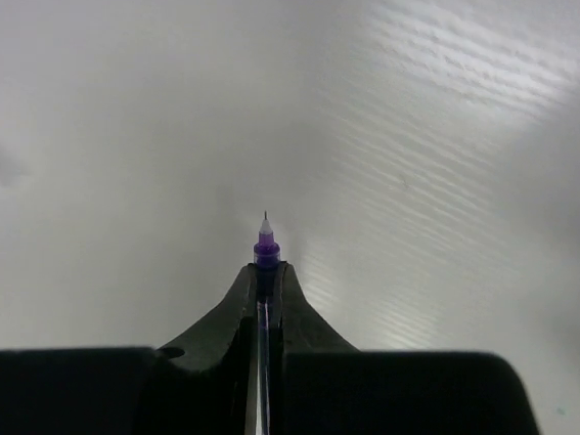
> If I'm looking through this camera, how far away is the point at (429, 319)?
A. 0.37 metres
B. 0.69 metres
C. 1.30 metres
D. 0.20 metres
D. 0.20 metres
> Compute the depth of the point at (541, 147) in camera coordinates.
A. 0.17 metres
B. 0.11 metres
A. 0.17 metres
> The point at (31, 16) further away than the point at (126, 319)?
A. No
B. Yes
A. No
> Which has the lower depth value, the point at (450, 335) or the point at (459, 106)?
A. the point at (459, 106)
B. the point at (450, 335)
A. the point at (459, 106)
> Depth estimate for the point at (458, 165), please.
A. 0.17 metres
B. 0.08 metres
A. 0.17 metres
> For the log: distance between the point at (450, 335) and the point at (541, 147)?
A. 0.20 metres
B. 0.09 metres
C. 0.44 metres
D. 0.94 metres
B. 0.09 metres
